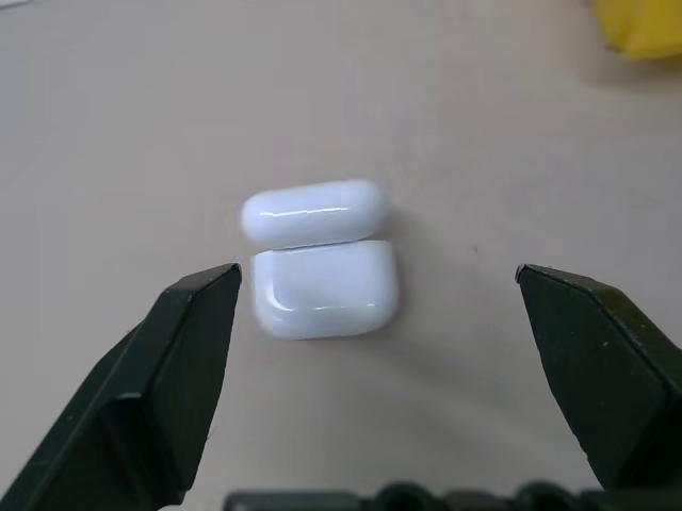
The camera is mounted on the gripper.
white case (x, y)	(323, 287)
